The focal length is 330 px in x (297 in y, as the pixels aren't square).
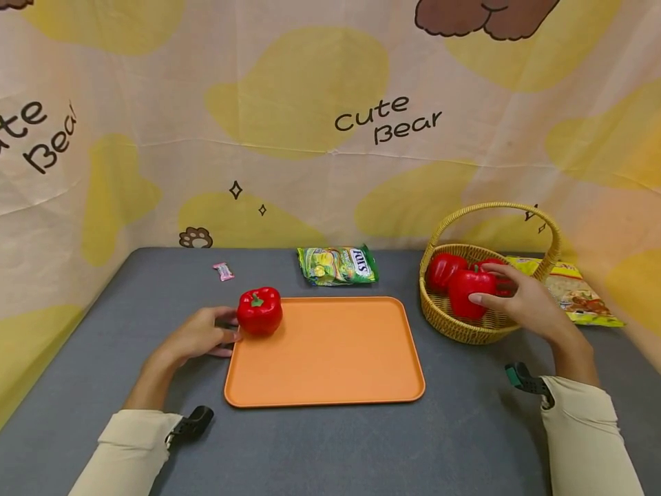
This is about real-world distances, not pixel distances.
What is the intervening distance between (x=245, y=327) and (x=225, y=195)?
0.309 metres

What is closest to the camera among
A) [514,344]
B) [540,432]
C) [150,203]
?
[540,432]

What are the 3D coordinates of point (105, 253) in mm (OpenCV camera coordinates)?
(-429, 11, 632)

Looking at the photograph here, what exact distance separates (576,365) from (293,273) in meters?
0.510

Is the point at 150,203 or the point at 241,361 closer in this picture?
the point at 241,361

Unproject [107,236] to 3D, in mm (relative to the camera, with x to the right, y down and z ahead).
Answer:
(-424, -25, 631)

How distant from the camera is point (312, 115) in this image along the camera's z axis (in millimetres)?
557

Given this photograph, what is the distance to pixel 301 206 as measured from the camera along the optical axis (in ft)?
2.277

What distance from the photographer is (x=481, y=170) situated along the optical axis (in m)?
0.627

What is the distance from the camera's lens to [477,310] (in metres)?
0.520

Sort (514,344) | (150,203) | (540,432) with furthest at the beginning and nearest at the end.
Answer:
1. (150,203)
2. (514,344)
3. (540,432)

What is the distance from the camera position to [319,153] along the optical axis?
0.609 m

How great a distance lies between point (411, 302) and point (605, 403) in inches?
12.79

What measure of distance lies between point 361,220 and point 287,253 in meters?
0.193

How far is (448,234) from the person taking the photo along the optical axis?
29.16 inches

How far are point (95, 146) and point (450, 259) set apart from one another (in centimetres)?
66.5

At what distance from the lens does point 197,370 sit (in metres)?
0.528

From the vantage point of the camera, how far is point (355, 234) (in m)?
0.749

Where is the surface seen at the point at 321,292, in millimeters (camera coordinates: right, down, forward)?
(-17, 101, 665)

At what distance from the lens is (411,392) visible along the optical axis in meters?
0.495

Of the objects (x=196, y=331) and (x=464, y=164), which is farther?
(x=464, y=164)

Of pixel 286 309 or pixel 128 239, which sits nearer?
pixel 286 309

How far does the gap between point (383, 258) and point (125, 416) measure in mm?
558
